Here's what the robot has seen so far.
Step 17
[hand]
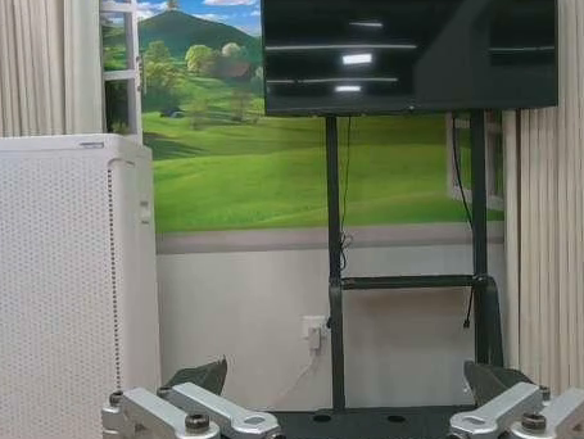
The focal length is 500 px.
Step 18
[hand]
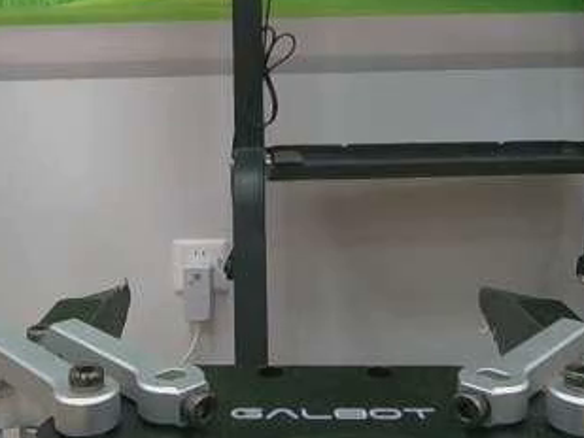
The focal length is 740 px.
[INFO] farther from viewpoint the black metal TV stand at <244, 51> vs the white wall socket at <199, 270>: the white wall socket
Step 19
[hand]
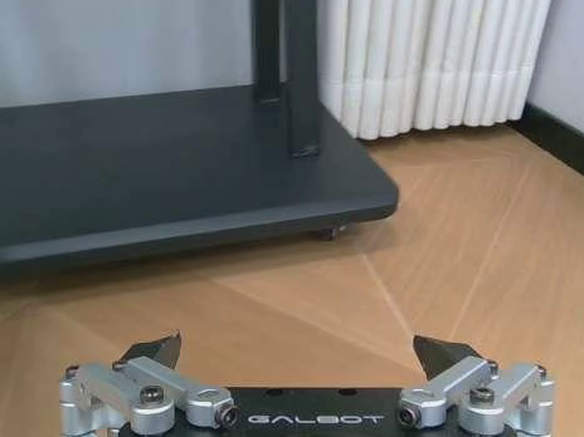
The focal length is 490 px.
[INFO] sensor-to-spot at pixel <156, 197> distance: 0.58 metres
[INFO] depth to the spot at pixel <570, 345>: 0.51 metres
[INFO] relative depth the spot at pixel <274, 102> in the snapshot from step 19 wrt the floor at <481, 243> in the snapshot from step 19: 0.16 metres
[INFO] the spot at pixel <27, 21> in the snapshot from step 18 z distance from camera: 1.11 metres
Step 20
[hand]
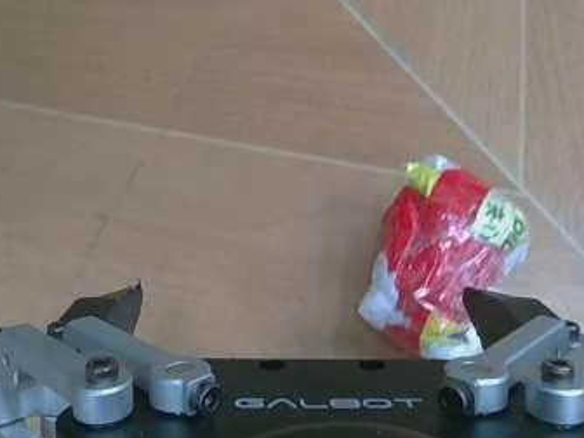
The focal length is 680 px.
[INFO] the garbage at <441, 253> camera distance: 0.24 metres
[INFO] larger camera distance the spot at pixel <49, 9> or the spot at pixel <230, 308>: the spot at pixel <49, 9>
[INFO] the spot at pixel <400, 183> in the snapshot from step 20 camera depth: 0.30 metres
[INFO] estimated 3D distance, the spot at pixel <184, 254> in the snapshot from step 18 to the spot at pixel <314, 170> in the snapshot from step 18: 0.40 metres
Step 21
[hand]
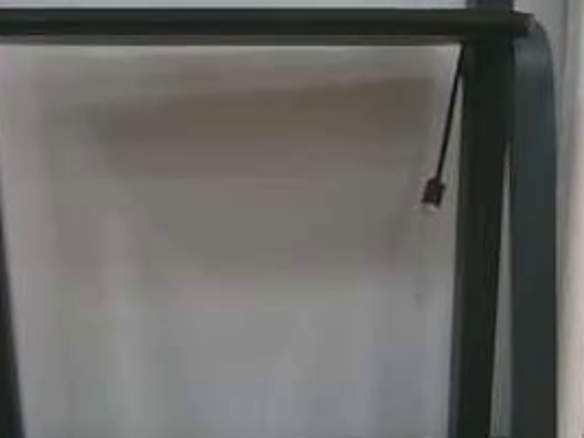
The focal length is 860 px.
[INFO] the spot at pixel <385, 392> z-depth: 1.06 metres
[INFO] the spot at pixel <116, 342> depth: 1.03 metres
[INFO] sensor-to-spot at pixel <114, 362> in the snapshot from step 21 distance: 1.03 metres
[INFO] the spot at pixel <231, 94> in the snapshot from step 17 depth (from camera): 1.97 metres
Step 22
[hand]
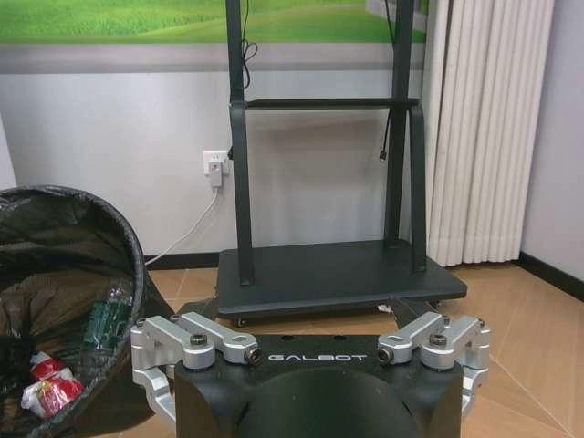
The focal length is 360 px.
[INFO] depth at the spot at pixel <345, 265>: 1.14 metres
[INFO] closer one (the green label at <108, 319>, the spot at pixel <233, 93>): the green label at <108, 319>
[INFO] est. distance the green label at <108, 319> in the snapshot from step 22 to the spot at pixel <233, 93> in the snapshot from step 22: 0.83 metres
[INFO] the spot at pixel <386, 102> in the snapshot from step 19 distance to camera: 0.83 metres
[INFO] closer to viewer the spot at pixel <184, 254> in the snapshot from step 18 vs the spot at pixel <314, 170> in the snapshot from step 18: the spot at pixel <314, 170> in the snapshot from step 18
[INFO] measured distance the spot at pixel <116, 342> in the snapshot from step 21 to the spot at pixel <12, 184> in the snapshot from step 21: 0.22 metres
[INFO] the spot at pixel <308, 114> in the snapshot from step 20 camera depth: 0.32 metres
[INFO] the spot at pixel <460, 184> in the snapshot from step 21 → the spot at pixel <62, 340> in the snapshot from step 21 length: 0.50 metres
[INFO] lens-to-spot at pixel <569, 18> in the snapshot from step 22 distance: 1.06 metres
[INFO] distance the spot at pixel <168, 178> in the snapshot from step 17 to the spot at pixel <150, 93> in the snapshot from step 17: 0.33 metres
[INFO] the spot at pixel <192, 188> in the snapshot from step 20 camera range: 0.30 metres
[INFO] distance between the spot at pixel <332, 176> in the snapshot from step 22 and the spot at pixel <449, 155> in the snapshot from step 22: 0.40 metres
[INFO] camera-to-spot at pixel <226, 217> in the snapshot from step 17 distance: 1.97 metres
